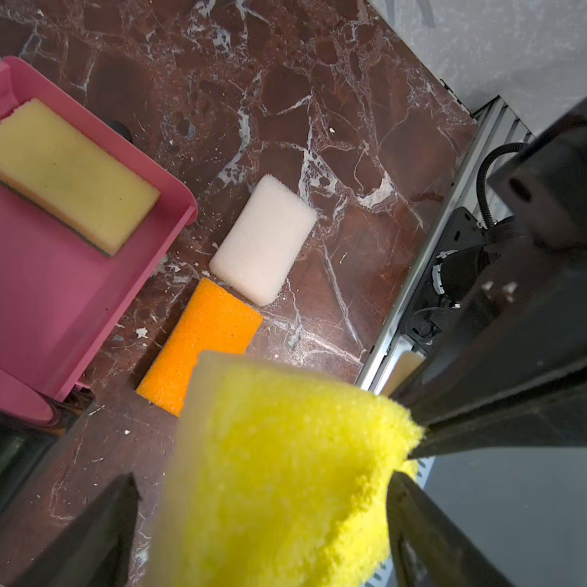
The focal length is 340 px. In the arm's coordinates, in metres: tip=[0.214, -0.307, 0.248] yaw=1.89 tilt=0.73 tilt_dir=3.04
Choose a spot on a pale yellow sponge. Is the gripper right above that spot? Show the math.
Pale yellow sponge: at (311, 471)
Going straight down, the gripper lands at: (175, 407)
Offset right in the picture ≈ 0.009 m
Offset up in the picture ≈ 0.008 m (as if seen from straight overhead; perspective puts the point's pixel below the landing spot)
Picture right, in the arm's axes = (cos(yaw), sin(yaw)) = (cos(1.89), sin(1.89)) = (-0.314, 0.949)
Picture up, in the arm's axes = (-sin(yaw), cos(yaw)) = (-0.949, -0.314)
Move = offset right · picture right + offset up · picture up = 0.009 · (-0.314, 0.949) + 0.008 · (-0.949, -0.314) = (-0.010, 0.006) m
Goal = tip + move = (0.214, -0.307) + (-0.010, 0.006) = (0.204, -0.301) m
Distance to move = √((-0.010)² + 0.006²) = 0.012 m
Lined up (within 0.02 m)? 0.012 < 0.02, so yes
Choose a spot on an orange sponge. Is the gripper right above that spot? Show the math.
Orange sponge: at (220, 323)
Going straight down, the gripper lands at: (175, 407)
Offset right in the picture ≈ 0.038 m
Offset up in the picture ≈ 0.071 m
Picture right, in the arm's axes = (cos(yaw), sin(yaw)) = (cos(1.89), sin(1.89)) = (-0.314, 0.949)
Picture up, in the arm's axes = (-sin(yaw), cos(yaw)) = (-0.949, -0.314)
Move = offset right · picture right + offset up · picture up = 0.038 · (-0.314, 0.949) + 0.071 · (-0.949, -0.314) = (-0.079, 0.014) m
Goal = tip + move = (0.214, -0.307) + (-0.079, 0.014) = (0.135, -0.293) m
Distance to move = √((-0.079)² + 0.014²) = 0.080 m
Lined up (within 0.02 m)? 0.080 ≥ 0.02, so no
